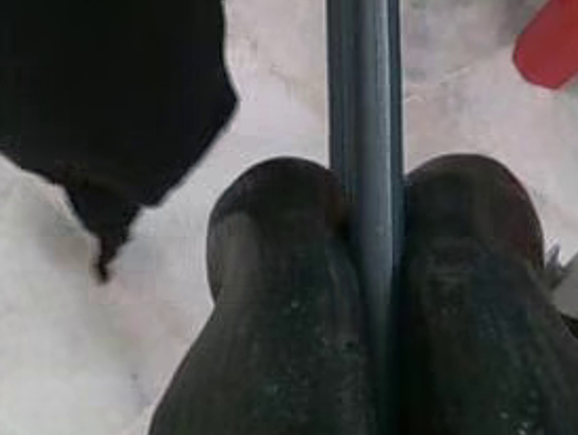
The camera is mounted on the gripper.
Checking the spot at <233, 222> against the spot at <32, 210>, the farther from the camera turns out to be the spot at <32, 210>.
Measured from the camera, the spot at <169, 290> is 817 mm away.
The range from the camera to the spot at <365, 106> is 86 mm.
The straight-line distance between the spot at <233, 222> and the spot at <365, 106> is 18 mm.
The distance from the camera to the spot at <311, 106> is 905 mm.
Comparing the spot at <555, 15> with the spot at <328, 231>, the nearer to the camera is the spot at <328, 231>.
